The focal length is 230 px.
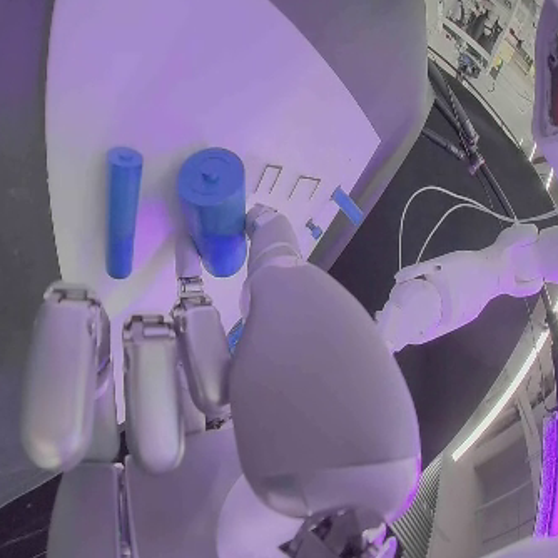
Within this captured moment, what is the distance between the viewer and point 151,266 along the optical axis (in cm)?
12.6

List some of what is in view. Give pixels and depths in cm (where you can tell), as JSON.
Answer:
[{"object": "thin blue peg", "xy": [121, 209], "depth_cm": 7.2}, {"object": "thick blue cylinder", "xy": [214, 204]}, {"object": "board", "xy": [181, 44], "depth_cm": 6.3}]

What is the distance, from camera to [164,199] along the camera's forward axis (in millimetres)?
105

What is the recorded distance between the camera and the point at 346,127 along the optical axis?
8.18 inches

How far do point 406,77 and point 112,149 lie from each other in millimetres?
364

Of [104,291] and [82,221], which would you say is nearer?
[82,221]

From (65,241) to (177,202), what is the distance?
0.199 feet

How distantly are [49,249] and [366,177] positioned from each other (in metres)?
0.443

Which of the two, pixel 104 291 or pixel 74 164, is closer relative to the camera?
pixel 74 164

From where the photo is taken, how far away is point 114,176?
0.064m

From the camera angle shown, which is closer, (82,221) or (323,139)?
(82,221)

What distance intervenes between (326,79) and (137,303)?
0.185m

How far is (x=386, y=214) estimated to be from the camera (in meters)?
0.741

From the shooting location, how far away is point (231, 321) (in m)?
0.316

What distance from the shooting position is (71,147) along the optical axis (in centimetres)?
5.3

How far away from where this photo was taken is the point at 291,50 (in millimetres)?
104

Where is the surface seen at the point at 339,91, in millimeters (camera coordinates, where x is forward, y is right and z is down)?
(161, 54, -122)

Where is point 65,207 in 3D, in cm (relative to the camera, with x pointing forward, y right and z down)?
(6.3, -8.4, -2.5)
